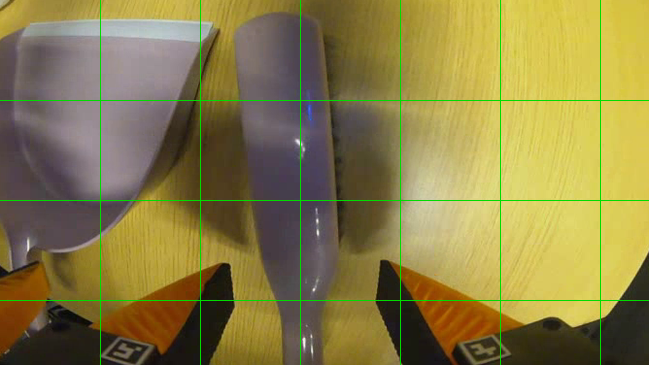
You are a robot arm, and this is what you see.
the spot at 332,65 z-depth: 152 mm
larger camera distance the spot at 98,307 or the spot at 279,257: The spot at 98,307
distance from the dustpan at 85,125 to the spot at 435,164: 226 mm
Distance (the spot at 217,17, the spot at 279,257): 153 mm
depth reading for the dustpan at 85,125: 165 mm
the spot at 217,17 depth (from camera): 146 mm
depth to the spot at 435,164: 164 mm
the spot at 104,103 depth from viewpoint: 160 mm
